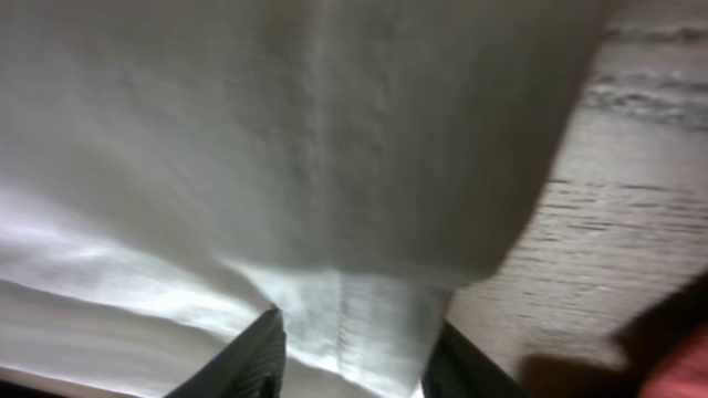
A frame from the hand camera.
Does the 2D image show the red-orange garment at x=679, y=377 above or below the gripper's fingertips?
below

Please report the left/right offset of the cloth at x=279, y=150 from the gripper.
13 mm to the left

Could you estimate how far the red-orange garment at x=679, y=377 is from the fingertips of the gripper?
about 70 mm

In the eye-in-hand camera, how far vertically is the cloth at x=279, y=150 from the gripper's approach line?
52 mm up

